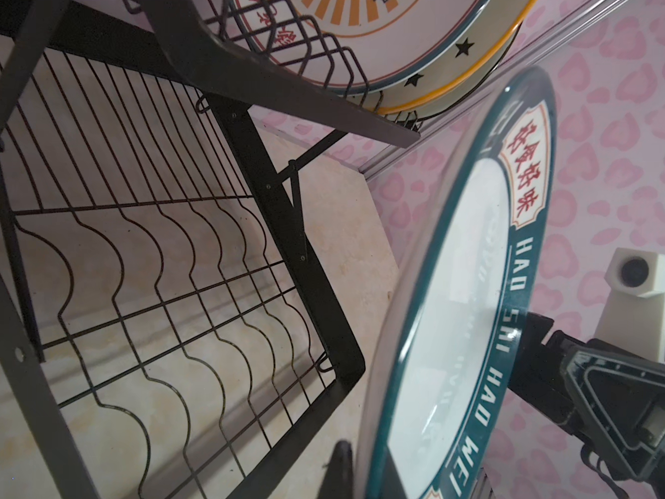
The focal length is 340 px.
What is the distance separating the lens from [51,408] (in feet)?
0.612

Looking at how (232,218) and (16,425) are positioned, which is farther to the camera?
(232,218)

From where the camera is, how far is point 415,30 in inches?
8.28

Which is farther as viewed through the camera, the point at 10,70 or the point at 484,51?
the point at 484,51

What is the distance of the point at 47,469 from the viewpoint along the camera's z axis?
0.224 m

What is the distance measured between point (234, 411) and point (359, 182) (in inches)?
23.61

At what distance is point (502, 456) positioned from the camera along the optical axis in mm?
700

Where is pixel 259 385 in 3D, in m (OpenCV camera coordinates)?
(-0.075, 0.136, 0.355)

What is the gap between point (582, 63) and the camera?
642 mm

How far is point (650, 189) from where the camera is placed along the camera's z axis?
1.899ft

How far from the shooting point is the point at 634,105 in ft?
1.949

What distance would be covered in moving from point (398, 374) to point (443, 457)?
0.131 meters

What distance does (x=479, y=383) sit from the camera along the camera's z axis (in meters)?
0.193

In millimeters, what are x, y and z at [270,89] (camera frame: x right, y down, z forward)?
(-24, -60, 142)

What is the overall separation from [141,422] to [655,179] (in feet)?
2.750

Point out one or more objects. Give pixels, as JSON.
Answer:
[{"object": "black wire dish rack", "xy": [152, 259]}]

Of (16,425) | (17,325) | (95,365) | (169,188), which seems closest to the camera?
(17,325)

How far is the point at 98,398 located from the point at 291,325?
20.5cm
